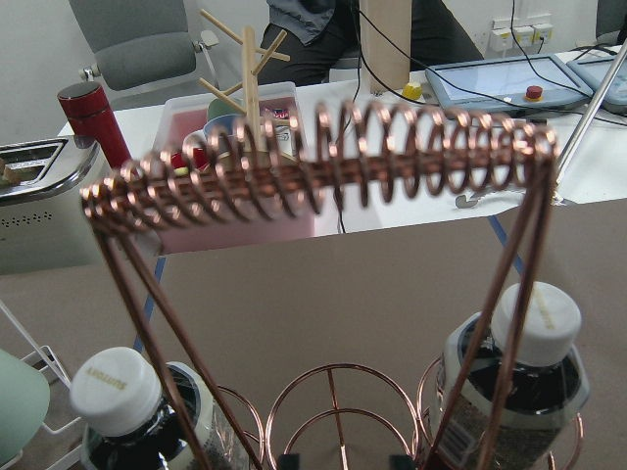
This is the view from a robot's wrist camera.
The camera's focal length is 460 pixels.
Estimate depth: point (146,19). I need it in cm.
192.0 centimetres
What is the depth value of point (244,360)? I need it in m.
0.431 metres
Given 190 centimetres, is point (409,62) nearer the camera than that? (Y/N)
Y
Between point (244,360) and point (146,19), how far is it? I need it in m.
1.926 metres
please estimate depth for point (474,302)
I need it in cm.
45.5 centimetres
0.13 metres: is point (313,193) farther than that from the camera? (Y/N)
N
